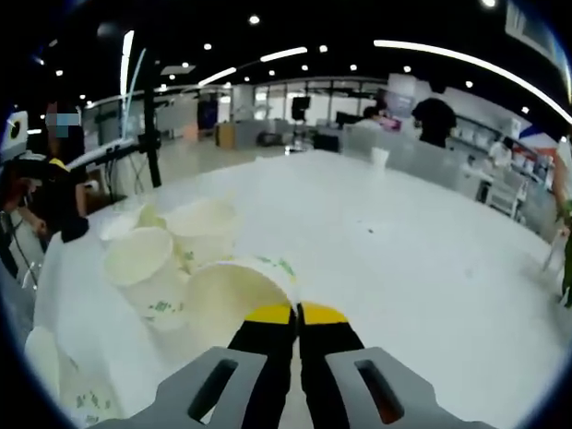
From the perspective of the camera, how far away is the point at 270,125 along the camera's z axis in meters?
5.611

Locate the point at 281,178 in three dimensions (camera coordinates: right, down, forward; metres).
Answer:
(-0.012, -0.103, 0.557)

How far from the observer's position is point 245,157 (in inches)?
174.36

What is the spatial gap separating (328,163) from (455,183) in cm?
60.5

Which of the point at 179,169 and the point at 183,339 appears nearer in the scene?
the point at 183,339

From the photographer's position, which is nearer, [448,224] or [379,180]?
[448,224]

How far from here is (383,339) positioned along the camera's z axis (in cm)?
14.8

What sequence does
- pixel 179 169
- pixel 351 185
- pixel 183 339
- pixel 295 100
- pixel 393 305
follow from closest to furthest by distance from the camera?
pixel 183 339 < pixel 393 305 < pixel 351 185 < pixel 179 169 < pixel 295 100

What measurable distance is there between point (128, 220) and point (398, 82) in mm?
5487

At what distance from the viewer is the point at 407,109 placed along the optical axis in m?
2.136

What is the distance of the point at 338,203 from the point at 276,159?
434mm

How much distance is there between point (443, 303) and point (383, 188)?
16.73 inches

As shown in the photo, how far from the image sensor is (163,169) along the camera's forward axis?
148.85 inches

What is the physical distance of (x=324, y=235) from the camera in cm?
31.1

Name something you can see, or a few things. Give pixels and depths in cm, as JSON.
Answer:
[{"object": "paper cup", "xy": [228, 301], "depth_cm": 11.4}]

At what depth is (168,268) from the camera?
5.20 inches

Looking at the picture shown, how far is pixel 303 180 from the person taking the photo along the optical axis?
0.547m

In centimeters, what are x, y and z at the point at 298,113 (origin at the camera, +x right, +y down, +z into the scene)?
(29.0, -249.1, 439.9)
